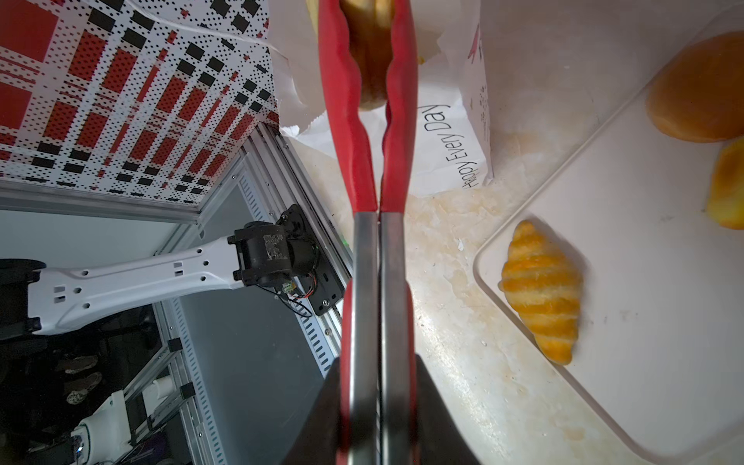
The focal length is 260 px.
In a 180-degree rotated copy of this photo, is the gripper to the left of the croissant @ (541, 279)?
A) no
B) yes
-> A) no
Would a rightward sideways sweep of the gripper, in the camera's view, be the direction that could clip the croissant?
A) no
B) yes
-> B) yes
